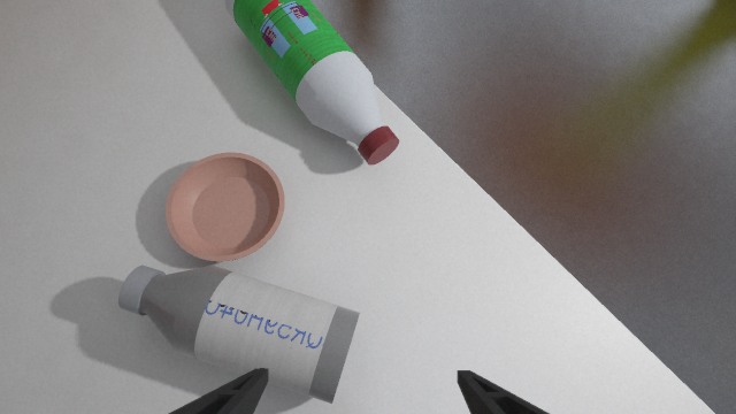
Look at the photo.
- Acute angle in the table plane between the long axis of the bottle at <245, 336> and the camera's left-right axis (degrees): 17 deg
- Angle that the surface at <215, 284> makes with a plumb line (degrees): 56 deg
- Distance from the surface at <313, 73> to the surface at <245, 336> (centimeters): 18.8 centimetres
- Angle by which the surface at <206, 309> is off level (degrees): 1 deg
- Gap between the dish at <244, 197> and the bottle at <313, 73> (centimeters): 4.9 centimetres
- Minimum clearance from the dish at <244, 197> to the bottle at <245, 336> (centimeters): 0.7 centimetres
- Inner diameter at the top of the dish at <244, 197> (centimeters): 7.8 centimetres
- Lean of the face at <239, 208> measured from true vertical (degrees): 90 deg
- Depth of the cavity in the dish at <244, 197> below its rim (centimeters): 1.6 centimetres
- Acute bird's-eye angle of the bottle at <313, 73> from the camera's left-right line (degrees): 55 deg
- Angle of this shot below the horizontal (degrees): 69 deg
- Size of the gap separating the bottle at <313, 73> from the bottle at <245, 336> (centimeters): 10.7 centimetres
